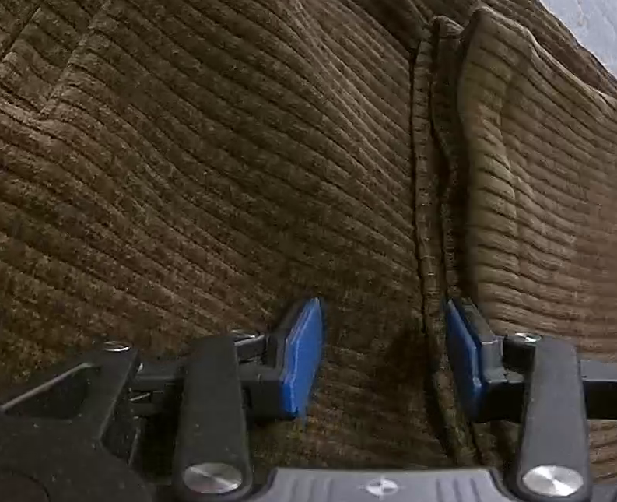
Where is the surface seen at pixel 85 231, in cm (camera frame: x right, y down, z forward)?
(-5.4, -0.3, 13.4)

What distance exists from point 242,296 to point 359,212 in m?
0.042

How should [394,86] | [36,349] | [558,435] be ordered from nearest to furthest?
[558,435], [36,349], [394,86]

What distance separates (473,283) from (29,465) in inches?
5.33

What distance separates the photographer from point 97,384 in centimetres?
8.9

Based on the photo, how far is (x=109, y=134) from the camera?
0.461 feet

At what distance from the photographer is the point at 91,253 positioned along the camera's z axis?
5.26 inches

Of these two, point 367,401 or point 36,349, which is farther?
point 367,401

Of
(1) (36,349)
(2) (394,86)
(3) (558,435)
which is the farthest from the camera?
(2) (394,86)

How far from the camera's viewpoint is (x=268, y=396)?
102mm

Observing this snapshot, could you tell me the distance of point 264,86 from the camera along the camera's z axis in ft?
0.536

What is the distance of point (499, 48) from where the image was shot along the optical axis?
0.615 feet

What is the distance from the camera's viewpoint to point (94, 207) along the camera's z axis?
135 mm

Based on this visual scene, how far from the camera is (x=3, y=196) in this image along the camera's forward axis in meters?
0.122

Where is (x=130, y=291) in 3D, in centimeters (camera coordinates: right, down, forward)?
(-4.4, 1.1, 13.7)

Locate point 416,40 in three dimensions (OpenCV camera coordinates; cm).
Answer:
(3.9, -7.7, 20.0)

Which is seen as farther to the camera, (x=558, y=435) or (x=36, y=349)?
(x=36, y=349)

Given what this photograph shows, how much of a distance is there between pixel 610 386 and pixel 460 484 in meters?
0.047

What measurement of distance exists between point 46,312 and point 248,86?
3.33 inches

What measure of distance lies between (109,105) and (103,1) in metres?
0.031

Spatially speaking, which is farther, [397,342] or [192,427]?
[397,342]

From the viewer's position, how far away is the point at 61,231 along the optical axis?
130 mm

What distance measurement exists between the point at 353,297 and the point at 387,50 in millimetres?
92
